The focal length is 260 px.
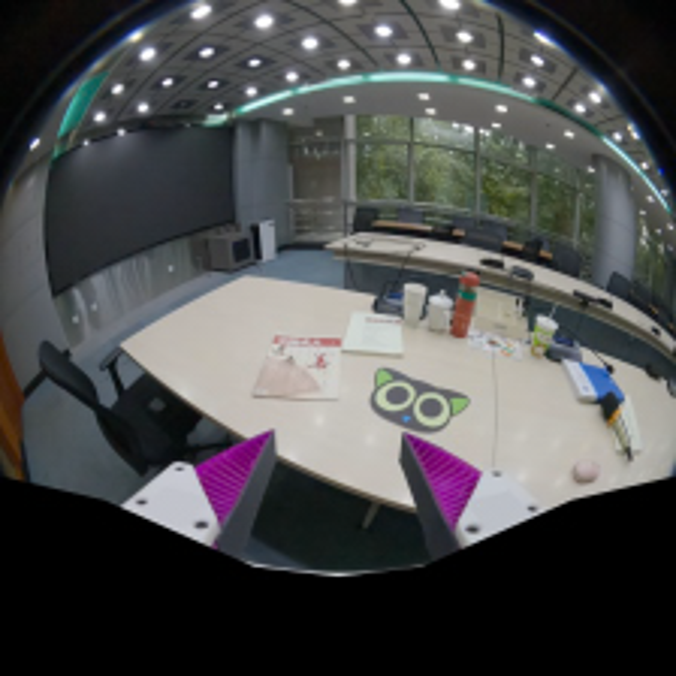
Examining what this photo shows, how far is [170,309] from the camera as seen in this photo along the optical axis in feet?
10.938

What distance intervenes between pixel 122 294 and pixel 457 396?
4246mm

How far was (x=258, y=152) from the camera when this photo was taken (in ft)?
12.900

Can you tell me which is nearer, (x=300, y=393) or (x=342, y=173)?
(x=300, y=393)

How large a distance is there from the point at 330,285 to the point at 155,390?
8.848 feet

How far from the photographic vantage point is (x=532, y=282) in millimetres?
1526

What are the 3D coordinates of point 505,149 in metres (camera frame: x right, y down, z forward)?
(3.303, -3.712, 3.313)

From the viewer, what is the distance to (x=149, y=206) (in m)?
2.783

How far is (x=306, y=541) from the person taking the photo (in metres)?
0.866

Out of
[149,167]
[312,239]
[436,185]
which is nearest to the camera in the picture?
[149,167]

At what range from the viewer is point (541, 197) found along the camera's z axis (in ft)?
11.517

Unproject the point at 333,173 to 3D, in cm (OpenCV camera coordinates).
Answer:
(-10.3, -339.2, 472.8)

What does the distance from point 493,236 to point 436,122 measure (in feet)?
10.949

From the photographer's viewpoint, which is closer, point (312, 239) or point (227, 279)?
point (227, 279)

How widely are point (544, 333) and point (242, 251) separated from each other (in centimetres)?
447.2

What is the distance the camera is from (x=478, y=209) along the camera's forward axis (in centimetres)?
426.5

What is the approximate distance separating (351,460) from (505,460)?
329 mm

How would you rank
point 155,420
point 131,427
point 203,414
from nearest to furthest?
point 203,414, point 131,427, point 155,420

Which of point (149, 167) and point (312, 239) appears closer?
point (149, 167)

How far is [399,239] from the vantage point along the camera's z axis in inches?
98.20

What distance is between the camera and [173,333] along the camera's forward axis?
888mm

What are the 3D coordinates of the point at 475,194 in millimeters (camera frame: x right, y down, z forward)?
(2715, -2827, 4153)

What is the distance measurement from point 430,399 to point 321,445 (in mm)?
282
